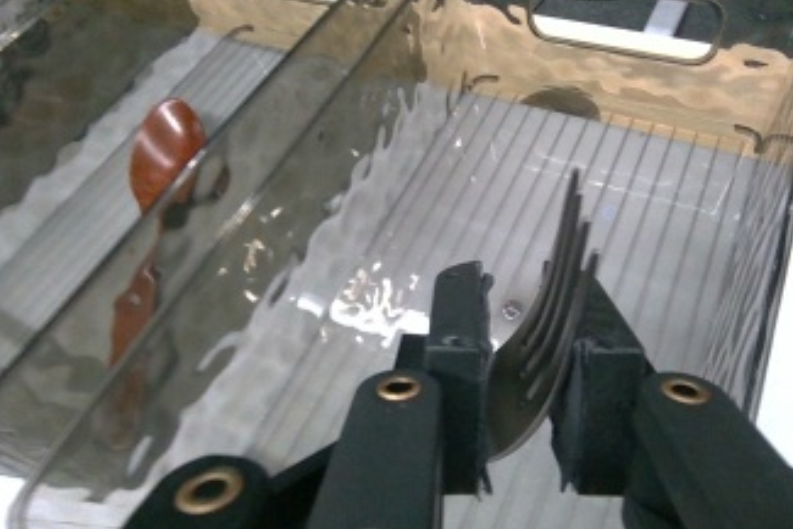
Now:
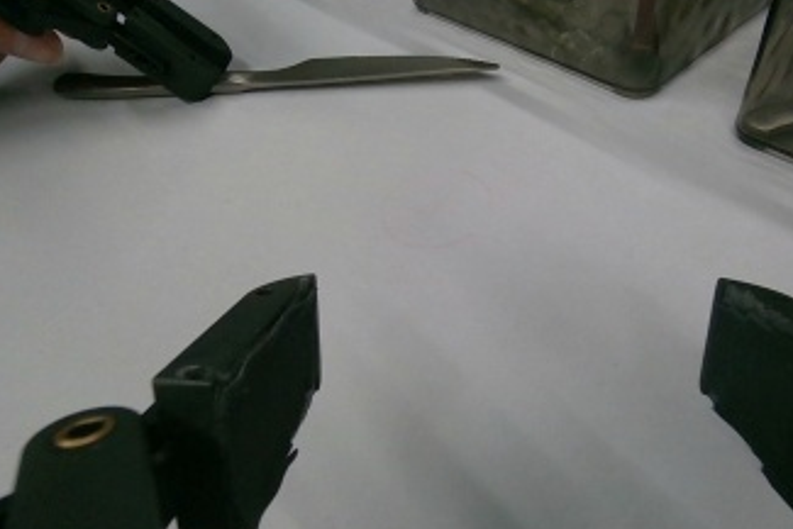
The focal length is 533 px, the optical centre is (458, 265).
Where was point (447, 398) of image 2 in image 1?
out of view
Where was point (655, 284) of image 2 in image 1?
out of view
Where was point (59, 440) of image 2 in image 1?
on the gripper
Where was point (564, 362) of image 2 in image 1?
out of view
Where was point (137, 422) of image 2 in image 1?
on the gripper
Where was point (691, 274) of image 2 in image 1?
out of view
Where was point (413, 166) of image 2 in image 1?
out of view
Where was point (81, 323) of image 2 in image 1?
out of view
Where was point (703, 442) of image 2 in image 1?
out of view
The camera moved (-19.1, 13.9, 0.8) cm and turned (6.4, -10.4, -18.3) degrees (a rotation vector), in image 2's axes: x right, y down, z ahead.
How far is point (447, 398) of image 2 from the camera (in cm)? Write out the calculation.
In image 1: out of view, so can't triangulate
Depth ≈ 14.0 cm
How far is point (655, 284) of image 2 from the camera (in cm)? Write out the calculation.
In image 1: out of view, so can't triangulate
Depth ≈ 15.3 cm
